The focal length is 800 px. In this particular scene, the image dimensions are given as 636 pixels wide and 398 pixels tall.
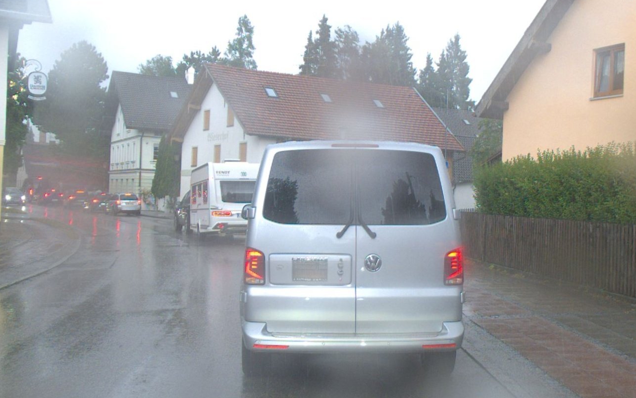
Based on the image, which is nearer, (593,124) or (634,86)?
(634,86)

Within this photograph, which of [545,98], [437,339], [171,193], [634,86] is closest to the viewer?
[437,339]

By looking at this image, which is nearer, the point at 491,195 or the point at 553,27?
the point at 491,195

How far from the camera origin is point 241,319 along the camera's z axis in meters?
6.16

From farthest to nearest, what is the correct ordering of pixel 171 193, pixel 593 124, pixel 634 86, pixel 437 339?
pixel 171 193 → pixel 593 124 → pixel 634 86 → pixel 437 339

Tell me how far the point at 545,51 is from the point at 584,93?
6.58 ft

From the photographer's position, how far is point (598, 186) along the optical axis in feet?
41.4

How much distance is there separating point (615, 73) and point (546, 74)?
7.77 feet

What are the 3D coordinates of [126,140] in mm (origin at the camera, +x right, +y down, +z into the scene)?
(-17854, -5237, 75252)

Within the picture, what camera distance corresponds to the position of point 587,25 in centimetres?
2009

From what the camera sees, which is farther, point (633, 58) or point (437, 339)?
point (633, 58)

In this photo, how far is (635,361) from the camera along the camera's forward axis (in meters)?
7.34

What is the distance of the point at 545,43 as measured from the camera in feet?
69.9

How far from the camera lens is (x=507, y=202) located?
16.5m

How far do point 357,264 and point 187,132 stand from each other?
51175 mm

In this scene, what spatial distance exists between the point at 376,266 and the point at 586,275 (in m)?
7.72

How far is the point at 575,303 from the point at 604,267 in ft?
5.15

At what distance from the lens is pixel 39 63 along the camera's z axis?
88.7 ft

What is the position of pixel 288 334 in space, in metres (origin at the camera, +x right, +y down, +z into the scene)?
(-0.23, 0.98, 6.10)

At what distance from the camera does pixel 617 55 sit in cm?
1954

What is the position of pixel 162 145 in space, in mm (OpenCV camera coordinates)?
(-12075, -3930, 62762)

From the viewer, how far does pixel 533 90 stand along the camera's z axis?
71.7 feet

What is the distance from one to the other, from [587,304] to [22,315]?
25.1 ft
